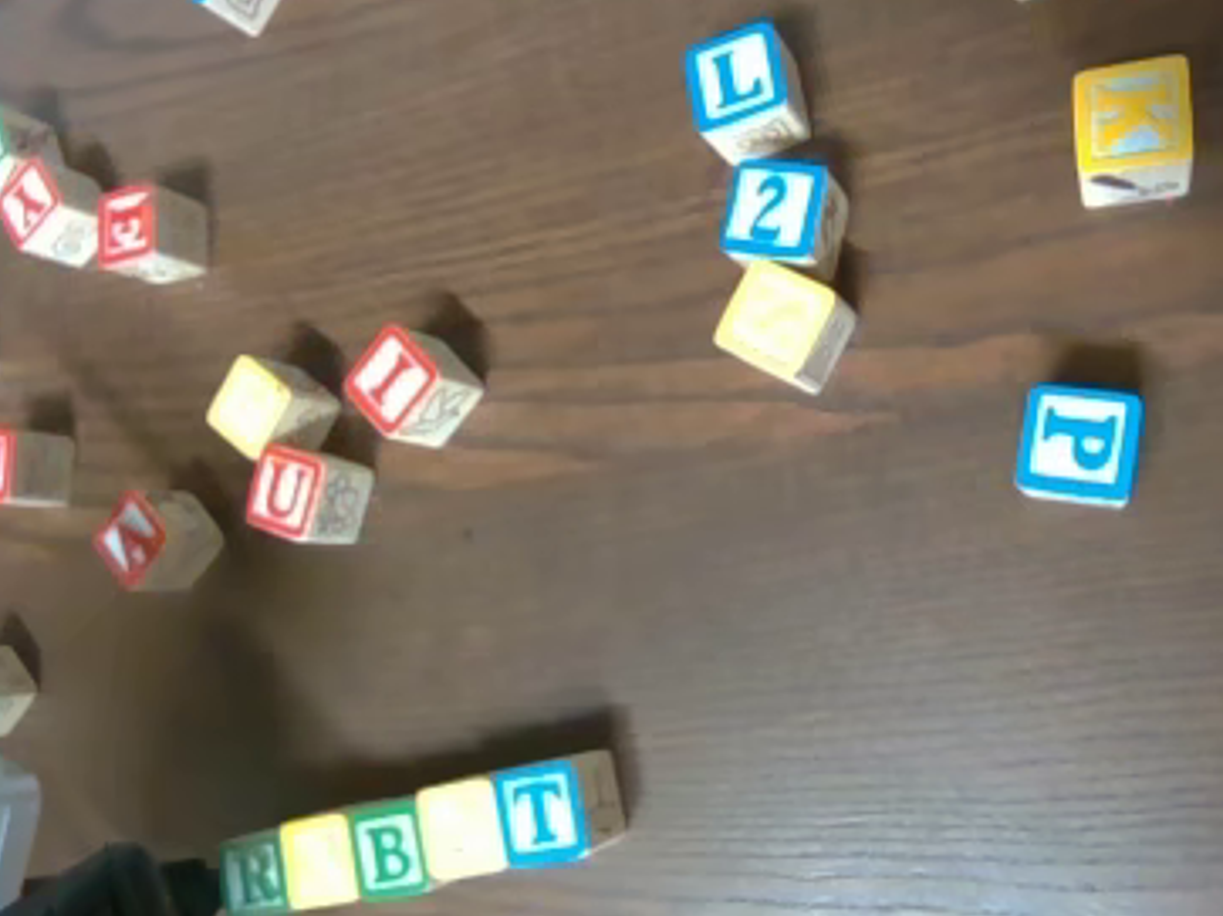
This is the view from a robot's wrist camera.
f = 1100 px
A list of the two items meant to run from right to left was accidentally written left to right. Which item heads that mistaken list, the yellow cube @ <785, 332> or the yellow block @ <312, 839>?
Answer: the yellow block
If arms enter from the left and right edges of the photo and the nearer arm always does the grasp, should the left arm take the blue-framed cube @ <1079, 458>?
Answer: no
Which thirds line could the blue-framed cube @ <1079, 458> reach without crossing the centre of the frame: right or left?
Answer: right
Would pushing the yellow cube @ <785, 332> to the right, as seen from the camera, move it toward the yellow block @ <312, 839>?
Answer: no
